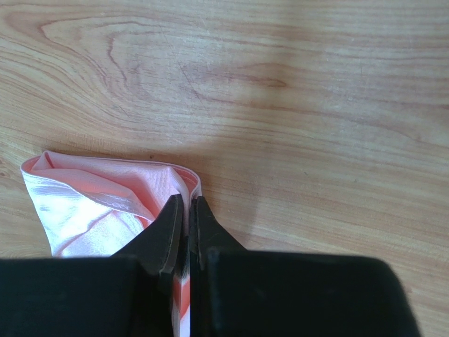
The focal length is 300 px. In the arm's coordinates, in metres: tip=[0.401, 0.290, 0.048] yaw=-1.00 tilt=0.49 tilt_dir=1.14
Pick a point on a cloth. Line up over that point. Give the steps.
Cloth: at (90, 204)
Where the gripper would land: (198, 176)
Error right in the image: about -0.065 m
Error up in the image: about -0.022 m
Image right, in the arm's axes = (cos(yaw), sin(yaw)) = (cos(-1.00), sin(-1.00)) = (0.540, -0.841)
Image up, in the arm's axes = (-sin(yaw), cos(yaw)) = (0.841, 0.540)
Move = error right * image right + error up * image up = -0.065 * (0.540, -0.841) + (-0.022) * (0.841, 0.540) = (-0.054, 0.043) m
Target = tip + move = (0.401, 0.290) + (-0.054, 0.043) = (0.347, 0.333) m
Length of the move = sqrt((-0.054)^2 + 0.043^2) = 0.069 m
Lined up before moving (within 0.02 m)? 0.069 >= 0.02, so no
